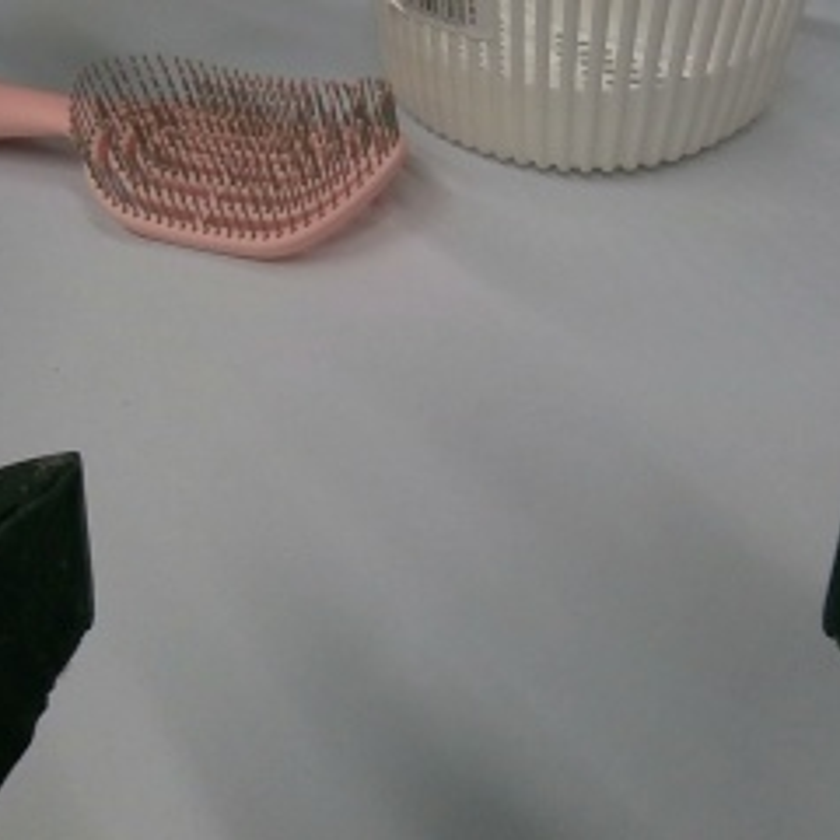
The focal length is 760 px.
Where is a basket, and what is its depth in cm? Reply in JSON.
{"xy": [586, 68], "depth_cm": 22.1}
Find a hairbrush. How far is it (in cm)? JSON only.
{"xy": [218, 148], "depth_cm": 26.5}
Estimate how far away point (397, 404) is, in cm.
20.1
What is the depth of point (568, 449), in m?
0.185
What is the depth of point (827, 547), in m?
0.161
